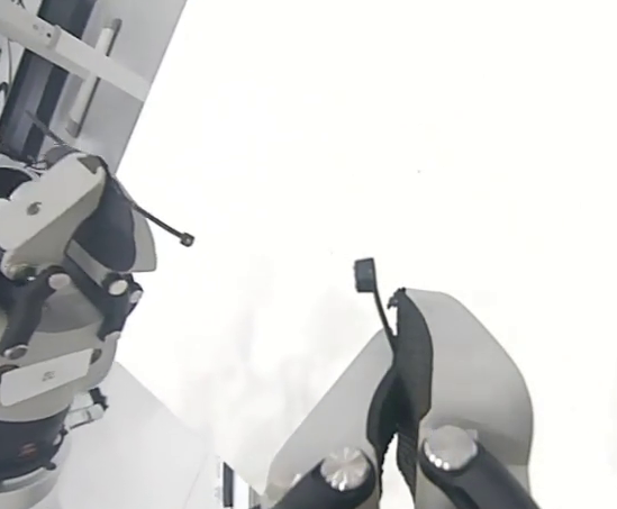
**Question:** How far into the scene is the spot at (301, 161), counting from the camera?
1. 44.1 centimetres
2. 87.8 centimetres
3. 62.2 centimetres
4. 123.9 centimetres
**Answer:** 1

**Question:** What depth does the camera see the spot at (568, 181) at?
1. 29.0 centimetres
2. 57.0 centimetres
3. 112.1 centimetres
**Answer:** 1

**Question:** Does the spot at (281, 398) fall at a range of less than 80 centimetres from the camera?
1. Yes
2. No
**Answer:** 1

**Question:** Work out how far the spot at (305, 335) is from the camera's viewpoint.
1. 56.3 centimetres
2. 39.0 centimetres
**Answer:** 2

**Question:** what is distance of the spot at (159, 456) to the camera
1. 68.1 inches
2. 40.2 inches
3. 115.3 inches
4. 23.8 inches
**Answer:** 1

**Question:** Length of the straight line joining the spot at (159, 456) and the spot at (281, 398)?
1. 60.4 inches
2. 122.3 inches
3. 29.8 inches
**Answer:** 1

